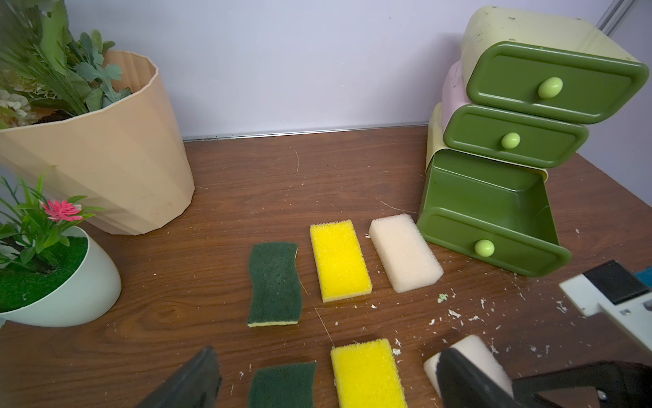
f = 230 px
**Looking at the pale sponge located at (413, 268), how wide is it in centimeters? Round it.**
8 cm.

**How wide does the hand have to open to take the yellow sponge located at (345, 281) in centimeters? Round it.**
7 cm.

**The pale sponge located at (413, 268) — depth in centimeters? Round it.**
33 cm.

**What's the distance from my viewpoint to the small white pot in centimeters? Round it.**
26 cm.

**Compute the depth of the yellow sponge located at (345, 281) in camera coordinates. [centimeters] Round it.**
32 cm.

